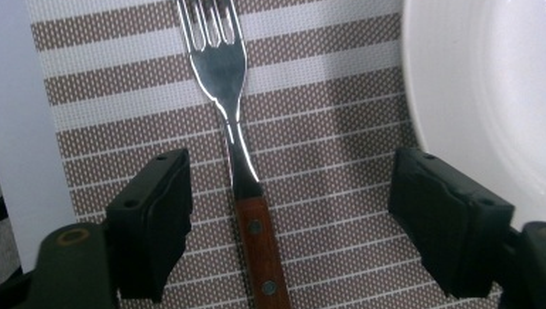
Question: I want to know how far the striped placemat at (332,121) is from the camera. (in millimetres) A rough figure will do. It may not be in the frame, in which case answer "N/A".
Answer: Around 137mm.

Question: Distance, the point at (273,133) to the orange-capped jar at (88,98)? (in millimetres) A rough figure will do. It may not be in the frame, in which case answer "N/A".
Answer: N/A

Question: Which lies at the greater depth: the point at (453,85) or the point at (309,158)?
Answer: The point at (309,158) is the farther one.

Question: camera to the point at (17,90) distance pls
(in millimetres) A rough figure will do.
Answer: Looks like 124mm.

